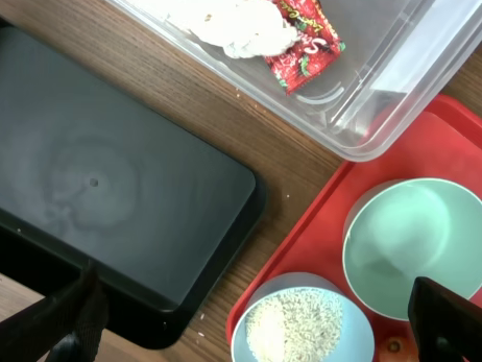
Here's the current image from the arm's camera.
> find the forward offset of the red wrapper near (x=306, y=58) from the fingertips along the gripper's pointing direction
about 19.9 centimetres
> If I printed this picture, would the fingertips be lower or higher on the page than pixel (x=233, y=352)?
higher
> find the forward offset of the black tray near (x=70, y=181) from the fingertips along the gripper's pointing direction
about 19.5 centimetres
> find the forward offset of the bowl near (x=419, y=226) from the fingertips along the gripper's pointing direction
about 18.4 centimetres
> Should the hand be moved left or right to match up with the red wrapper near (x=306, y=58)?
right
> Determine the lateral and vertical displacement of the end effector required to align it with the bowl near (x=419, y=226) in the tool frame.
14.8 centimetres to the right, 10.4 centimetres down
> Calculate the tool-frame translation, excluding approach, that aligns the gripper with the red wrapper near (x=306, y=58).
3.7 centimetres to the right, 3.9 centimetres up
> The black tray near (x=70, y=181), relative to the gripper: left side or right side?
left
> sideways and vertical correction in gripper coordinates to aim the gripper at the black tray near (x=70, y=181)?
16.6 centimetres to the left, 6.4 centimetres down
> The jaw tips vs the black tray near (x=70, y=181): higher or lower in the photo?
lower
